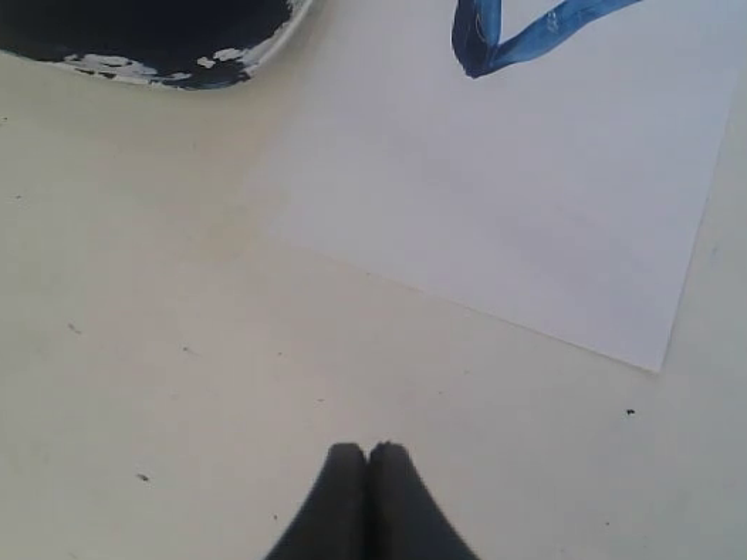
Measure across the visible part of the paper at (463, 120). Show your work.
True size ~ 20.3 cm
Endpoints: (305, 78), (710, 187)
Size in the image = sqrt((710 - 305)**2 + (187 - 78)**2) = 419 px
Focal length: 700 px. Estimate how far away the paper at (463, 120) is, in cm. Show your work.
Depth = focal length * true size / size in the image = 700 * 20.3 / 419 = 33.9 cm
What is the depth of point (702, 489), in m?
0.293
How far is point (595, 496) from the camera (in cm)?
29.4
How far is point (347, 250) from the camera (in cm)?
33.1
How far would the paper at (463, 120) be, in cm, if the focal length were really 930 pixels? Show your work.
Depth = focal length * true size / size in the image = 930 * 20.3 / 419 = 45.1 cm
